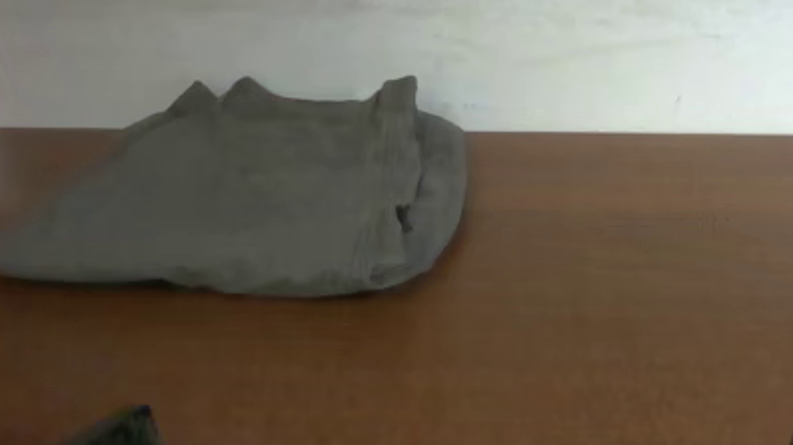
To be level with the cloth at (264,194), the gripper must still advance 35 cm.
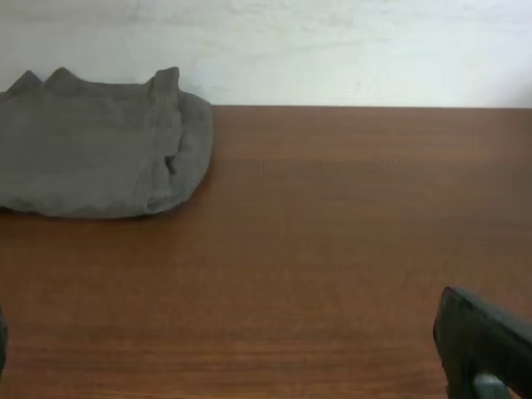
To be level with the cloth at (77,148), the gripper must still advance 35 cm.
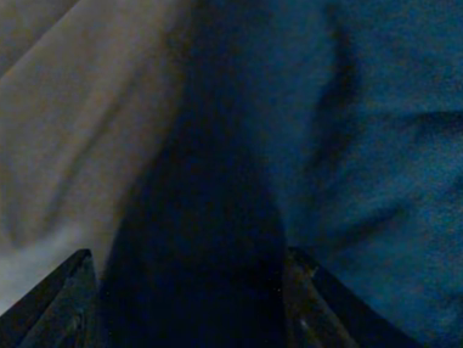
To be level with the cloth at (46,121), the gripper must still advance 4 cm.
